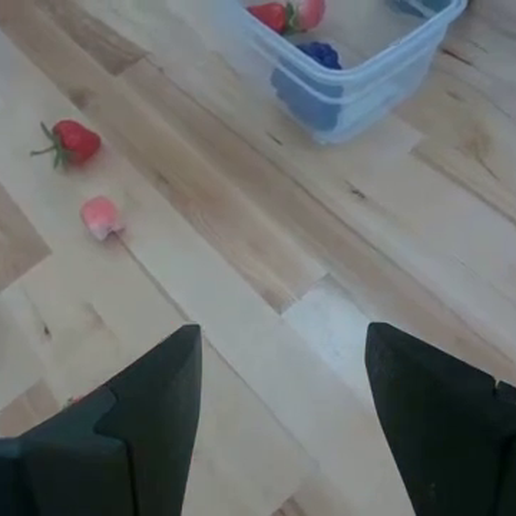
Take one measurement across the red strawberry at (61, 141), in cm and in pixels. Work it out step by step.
True size ≈ 3.8 cm
Endpoints: (44, 133), (90, 156)
Size in pixels = √((90 − 44)² + (156 − 133)²) = 51 px
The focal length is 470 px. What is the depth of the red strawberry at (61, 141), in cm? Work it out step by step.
Distance from the camera = focal length × true size / size in pixels = 470 × 3.8 / 51 = 35.0 cm
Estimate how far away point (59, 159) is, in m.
0.373
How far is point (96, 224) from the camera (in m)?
0.316
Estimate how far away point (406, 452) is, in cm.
8.6
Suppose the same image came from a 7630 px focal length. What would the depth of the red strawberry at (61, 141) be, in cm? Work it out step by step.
Distance from the camera = focal length × true size / size in pixels = 7630 × 3.8 / 51 = 568.5 cm
